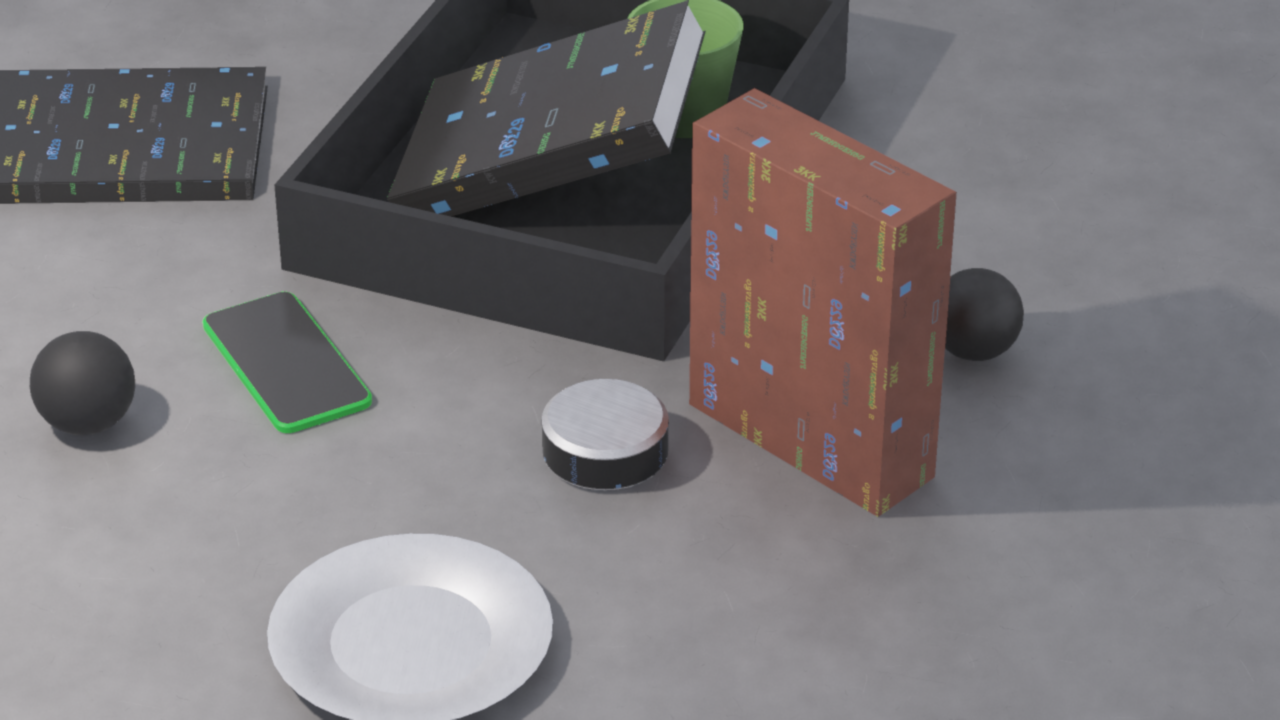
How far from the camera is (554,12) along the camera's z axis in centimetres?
253.0

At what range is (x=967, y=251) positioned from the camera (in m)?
2.284

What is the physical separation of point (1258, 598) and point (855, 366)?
11.68 inches

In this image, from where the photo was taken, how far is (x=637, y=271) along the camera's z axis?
84.19 inches

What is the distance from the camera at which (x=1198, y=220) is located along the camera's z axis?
2316mm

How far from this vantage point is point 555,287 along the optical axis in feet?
7.135

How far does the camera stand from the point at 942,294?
197.6 centimetres

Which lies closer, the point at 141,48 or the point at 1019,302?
the point at 1019,302

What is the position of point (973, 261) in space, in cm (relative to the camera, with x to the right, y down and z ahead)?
(24.5, -7.2, 227.4)

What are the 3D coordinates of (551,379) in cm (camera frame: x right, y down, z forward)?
(-6.2, 1.4, 216.0)

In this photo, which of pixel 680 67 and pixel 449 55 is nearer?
pixel 680 67

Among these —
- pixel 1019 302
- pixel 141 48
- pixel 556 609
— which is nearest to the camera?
pixel 556 609

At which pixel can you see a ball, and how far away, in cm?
(82, 383), 206.3 cm

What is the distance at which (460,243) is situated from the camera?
86.00 inches

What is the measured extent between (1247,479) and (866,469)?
26.3cm

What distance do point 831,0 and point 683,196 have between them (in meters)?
0.216

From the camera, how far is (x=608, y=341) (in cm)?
218.5

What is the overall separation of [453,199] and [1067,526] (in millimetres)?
532
